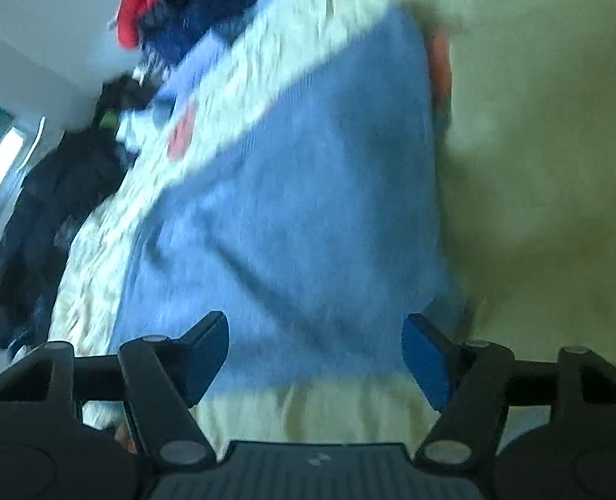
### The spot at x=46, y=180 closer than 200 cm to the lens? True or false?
True

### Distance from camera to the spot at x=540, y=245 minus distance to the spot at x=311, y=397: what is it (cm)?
About -6 cm

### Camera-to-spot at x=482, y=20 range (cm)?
About 23 cm

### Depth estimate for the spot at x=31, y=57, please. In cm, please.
About 253 cm

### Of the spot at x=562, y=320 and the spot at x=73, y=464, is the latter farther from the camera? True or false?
False

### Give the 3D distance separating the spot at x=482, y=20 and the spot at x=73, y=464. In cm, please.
About 27 cm

